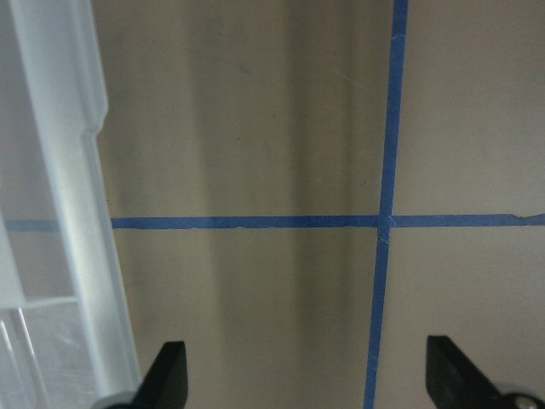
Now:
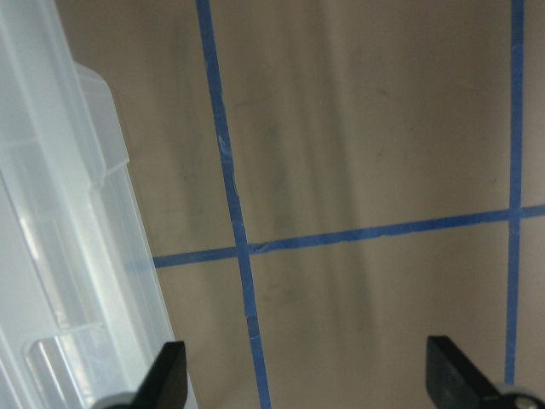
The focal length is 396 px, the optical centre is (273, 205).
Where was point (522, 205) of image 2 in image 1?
[393, 213]
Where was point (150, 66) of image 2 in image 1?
out of view
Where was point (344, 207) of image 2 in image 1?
[198, 192]
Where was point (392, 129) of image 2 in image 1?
[253, 113]
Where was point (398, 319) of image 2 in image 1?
[253, 317]
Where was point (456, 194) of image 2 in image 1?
[321, 193]
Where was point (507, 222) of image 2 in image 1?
[375, 229]
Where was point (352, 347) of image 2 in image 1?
[204, 340]
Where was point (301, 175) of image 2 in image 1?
[151, 151]
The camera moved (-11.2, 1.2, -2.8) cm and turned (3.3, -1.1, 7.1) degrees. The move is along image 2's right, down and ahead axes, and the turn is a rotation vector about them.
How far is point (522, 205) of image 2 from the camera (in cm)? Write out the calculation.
Same point in image 1: (393, 213)
Lens distortion: small
Corrected for the turn = (393, 213) rotated by (-3.3, 1.1, -7.1) degrees = (403, 220)
Disparity in x = 403 - 522 = -119 px
Pixels from centre = 403 - 273 = 130 px
Depth = (focal length × move right - pixels from centre × move ahead) / disparity = (396 × (-11.2) - 130 × (-2.8)) / (-119) = (-4435.2 - (-364)) / (-119) = -4071.2 / (-119) = 34.2 cm
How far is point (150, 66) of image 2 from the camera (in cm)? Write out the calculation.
Same point in image 1: out of view, so can't triangulate
Depth ≈ 29.9 cm
